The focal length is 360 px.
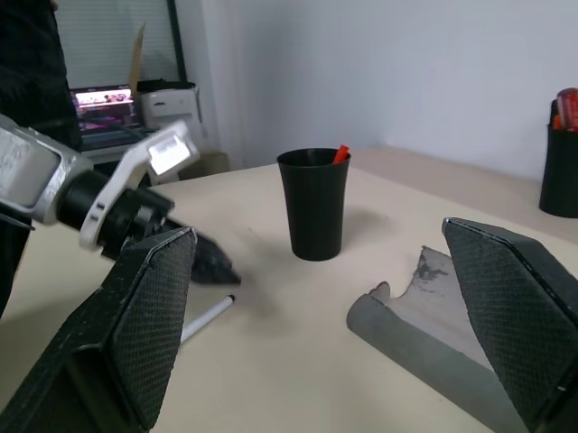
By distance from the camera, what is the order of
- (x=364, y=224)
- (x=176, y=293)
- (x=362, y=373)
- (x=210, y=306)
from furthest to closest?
(x=364, y=224), (x=210, y=306), (x=362, y=373), (x=176, y=293)

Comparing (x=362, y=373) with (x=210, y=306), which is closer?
(x=362, y=373)

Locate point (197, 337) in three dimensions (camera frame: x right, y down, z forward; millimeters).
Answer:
(-75, 105, 303)

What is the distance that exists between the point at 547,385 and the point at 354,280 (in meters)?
0.307

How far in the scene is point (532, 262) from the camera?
6.8 cm

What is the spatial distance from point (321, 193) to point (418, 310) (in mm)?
146

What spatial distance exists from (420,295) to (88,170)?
0.304 metres

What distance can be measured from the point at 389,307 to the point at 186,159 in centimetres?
21.4

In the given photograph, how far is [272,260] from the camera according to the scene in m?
0.418

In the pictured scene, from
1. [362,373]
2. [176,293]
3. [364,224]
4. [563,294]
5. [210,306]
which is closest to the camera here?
[563,294]

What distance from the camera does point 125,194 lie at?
0.878 feet

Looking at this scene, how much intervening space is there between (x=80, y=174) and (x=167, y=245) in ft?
0.769

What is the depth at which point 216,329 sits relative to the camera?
0.312 m

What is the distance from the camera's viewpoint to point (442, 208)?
511 mm

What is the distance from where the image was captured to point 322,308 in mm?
327

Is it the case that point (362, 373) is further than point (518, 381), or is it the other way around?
point (362, 373)

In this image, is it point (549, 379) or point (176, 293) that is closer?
point (549, 379)

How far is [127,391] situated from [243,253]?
374mm

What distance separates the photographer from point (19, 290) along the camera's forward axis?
0.397m

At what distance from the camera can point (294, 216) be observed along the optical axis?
1.286 ft

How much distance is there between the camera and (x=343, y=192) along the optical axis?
402 mm

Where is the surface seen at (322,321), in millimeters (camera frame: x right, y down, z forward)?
(33, 93, 311)

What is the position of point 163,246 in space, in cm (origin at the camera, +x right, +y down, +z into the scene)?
(-2.7, 0.7, 8.0)
